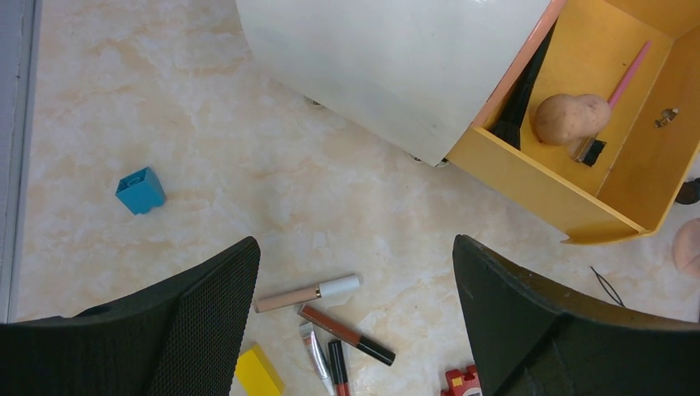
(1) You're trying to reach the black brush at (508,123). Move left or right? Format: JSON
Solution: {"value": "right"}
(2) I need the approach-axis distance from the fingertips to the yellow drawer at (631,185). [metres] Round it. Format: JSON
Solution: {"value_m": 0.09}
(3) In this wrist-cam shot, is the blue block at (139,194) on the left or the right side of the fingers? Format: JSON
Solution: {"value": "left"}
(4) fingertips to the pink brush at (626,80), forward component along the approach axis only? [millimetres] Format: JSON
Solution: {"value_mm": 186}
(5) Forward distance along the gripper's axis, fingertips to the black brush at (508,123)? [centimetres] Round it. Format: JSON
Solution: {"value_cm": 14}
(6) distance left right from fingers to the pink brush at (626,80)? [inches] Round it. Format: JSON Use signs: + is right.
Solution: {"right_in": 9}
